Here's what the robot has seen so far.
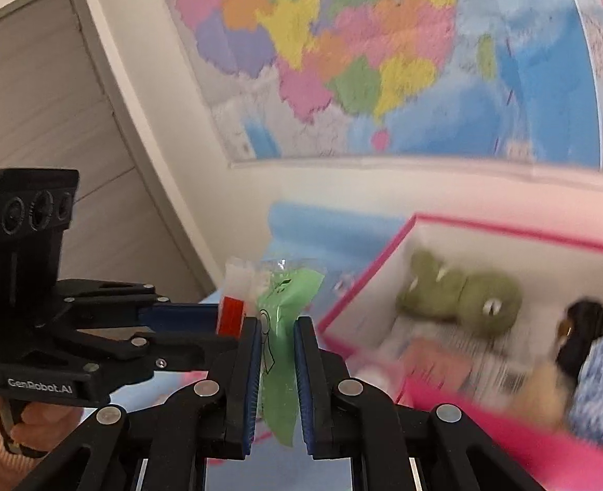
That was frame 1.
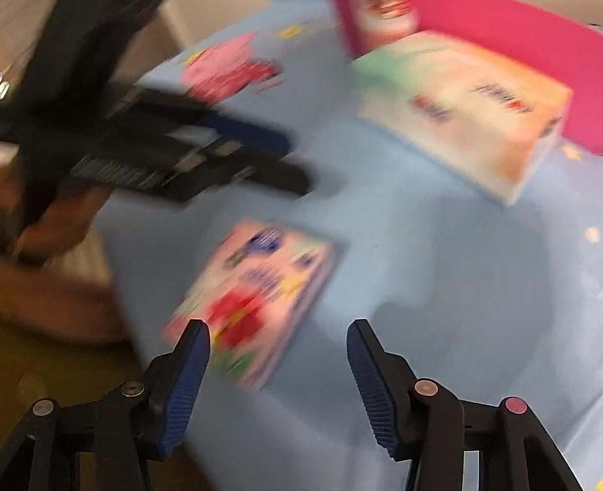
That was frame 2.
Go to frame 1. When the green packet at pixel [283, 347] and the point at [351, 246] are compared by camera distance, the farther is the point at [351, 246].
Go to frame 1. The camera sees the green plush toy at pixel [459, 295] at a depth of 273 mm.
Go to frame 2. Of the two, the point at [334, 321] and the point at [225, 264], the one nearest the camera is the point at [334, 321].
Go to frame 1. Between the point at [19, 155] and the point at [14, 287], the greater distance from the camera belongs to the point at [19, 155].
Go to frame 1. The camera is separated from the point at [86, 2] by 908 mm.
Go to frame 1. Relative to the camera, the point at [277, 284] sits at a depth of 125 mm.
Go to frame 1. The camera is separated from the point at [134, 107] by 1201 mm.
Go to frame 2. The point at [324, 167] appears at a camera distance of 197 mm.
